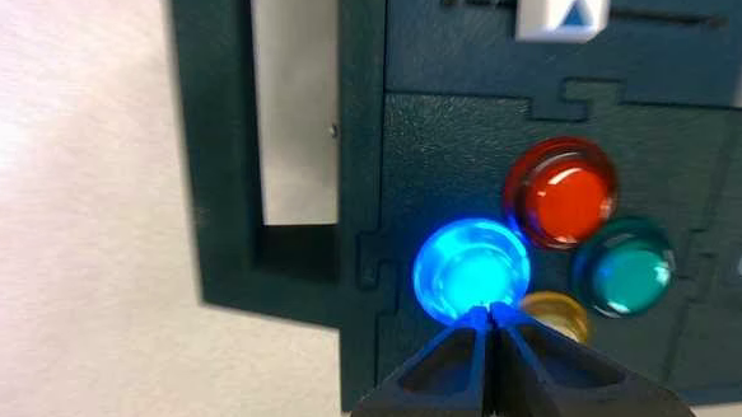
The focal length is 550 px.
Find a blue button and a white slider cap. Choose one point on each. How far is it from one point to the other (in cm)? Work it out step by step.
Blue button: at (471, 271), depth ≈ 14.8 cm
White slider cap: at (563, 8), depth ≈ 12.2 cm
Gap in the image plane ≈ 6.3 cm
Depth gap = 14.8 − 12.2 = 2.6 cm
Total distance = √(gap in the image plane² + depth gap²) = √(6.3² + 2.6²) = 6.8 cm
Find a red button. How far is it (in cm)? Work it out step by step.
Pixel: (560, 191)
Opposite edges: (520, 229), (603, 151)
Size in the image = √((603 − 520)² + (229 − 151)²) = 114 px
Real size ≈ 3.0 cm
Distance from the camera = focal length × real size / size in the image = 550 × 3.0 / 114 = 14.5 cm
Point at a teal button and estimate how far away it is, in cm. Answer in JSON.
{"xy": [624, 276], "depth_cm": 16.0}
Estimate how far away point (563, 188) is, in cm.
14.4
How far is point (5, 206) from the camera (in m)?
0.206
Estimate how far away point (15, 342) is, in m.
0.228
